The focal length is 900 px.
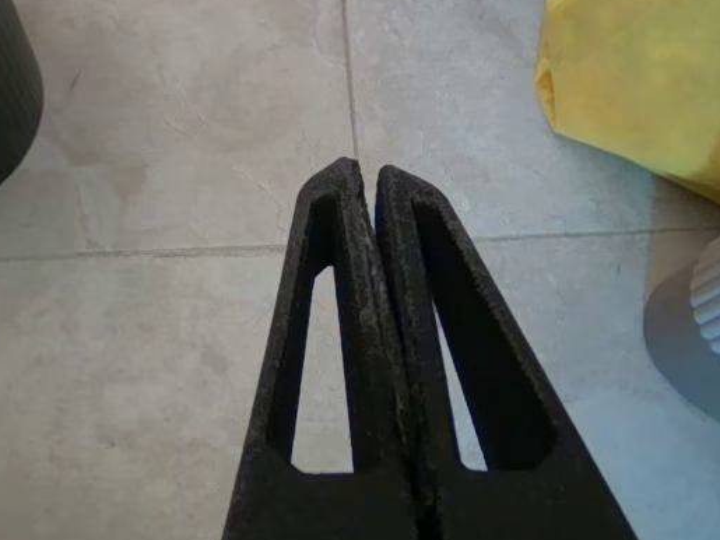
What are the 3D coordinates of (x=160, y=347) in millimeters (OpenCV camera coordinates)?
(-156, 60, 694)

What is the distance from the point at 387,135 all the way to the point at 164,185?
189mm

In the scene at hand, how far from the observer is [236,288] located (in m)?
0.71

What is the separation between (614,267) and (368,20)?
0.958ft

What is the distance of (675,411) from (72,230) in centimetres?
49.3

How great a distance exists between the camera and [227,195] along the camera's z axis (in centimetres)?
72.9

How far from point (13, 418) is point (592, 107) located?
50.0 centimetres

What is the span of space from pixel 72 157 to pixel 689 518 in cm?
55.4

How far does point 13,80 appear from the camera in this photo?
0.64 m

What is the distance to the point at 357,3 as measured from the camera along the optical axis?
77.6cm

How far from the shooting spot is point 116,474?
26.04 inches

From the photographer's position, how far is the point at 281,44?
0.76 meters

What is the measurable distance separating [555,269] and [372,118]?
0.19 m

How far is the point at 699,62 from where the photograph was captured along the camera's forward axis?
61.7 centimetres

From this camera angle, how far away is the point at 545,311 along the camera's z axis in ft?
2.37

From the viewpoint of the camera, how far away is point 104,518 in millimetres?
651

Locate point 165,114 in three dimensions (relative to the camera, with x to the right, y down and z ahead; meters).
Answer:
(-0.164, -0.130, 0.740)

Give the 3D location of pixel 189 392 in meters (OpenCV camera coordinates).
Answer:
(-0.132, 0.093, 0.685)
